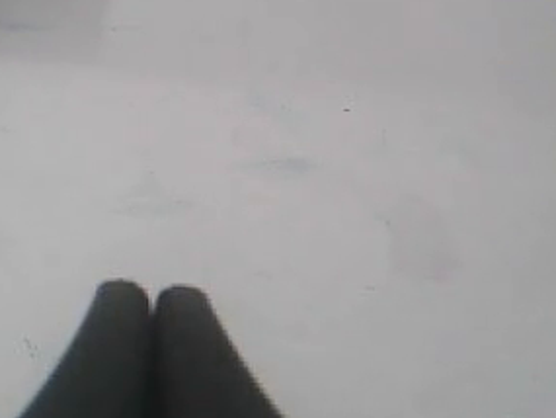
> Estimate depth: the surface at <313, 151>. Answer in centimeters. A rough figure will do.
43cm.
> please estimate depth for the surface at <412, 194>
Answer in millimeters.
420mm.
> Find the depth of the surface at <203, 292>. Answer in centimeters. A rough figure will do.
35cm.
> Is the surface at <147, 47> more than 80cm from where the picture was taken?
No.
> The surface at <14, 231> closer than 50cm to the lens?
Yes.
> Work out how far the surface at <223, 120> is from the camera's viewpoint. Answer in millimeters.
440mm.
